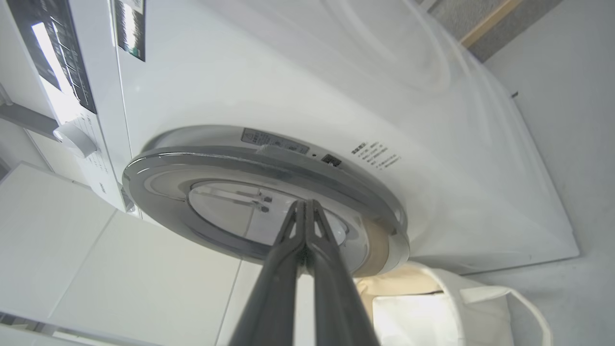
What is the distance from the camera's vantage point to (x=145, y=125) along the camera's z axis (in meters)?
0.299

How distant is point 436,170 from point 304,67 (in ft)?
0.617

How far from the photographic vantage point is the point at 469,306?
1.290 feet

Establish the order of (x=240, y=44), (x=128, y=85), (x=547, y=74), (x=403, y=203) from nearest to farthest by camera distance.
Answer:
(x=240, y=44) < (x=128, y=85) < (x=403, y=203) < (x=547, y=74)

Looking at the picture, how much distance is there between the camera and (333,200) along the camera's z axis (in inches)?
11.30

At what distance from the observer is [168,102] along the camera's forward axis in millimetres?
259

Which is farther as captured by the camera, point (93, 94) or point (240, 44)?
point (93, 94)

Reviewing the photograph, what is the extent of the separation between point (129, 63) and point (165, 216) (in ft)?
1.049

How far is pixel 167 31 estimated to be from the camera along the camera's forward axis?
0.649ft

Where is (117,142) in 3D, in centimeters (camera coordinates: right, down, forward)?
(-27.8, -4.2, 34.5)

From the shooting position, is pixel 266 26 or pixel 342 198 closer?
pixel 266 26

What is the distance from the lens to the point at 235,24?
0.661 feet

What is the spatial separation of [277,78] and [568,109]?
705mm

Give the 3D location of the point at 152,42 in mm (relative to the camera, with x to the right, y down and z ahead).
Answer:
(-137, -116, 207)

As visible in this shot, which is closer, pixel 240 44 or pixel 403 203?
pixel 240 44

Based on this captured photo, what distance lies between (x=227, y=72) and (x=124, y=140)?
22.6cm

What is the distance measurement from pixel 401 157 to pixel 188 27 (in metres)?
0.239

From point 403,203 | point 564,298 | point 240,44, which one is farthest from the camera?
point 564,298

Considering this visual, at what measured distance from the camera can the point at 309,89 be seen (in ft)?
0.720

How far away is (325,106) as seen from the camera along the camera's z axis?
9.01 inches

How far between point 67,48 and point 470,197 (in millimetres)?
499

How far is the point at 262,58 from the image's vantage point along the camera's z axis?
0.205 meters

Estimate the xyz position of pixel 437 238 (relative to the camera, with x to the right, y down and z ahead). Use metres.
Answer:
(0.215, 0.109, 0.380)
